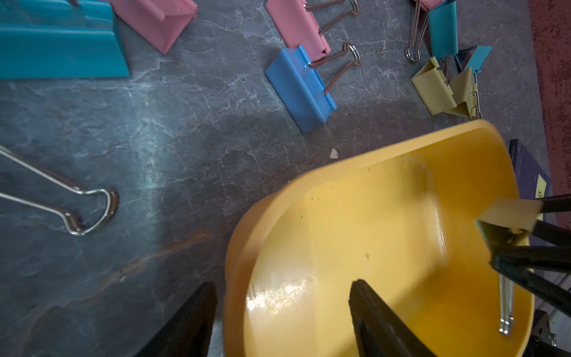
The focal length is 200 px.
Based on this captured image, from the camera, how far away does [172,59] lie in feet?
0.388

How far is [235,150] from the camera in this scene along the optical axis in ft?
0.430

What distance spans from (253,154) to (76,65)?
0.307 feet

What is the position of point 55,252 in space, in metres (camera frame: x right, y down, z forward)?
(-0.103, 0.032, 0.090)

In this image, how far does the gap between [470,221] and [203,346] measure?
25.0cm

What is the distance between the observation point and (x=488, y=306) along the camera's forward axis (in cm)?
17.7

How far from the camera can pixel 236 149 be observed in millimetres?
131

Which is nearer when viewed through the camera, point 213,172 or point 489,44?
point 213,172

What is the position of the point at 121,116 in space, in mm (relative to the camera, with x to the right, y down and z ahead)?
(-85, -30, 105)

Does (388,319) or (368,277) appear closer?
(388,319)

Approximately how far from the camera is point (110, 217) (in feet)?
0.325

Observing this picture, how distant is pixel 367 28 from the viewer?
0.654 ft

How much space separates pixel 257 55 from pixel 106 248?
5.53 inches

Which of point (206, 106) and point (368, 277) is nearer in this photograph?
point (206, 106)

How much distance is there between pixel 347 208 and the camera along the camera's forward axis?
16.6cm

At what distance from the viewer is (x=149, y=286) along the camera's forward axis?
10.5 centimetres

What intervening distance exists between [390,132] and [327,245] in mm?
128

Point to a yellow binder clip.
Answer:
[507, 213]
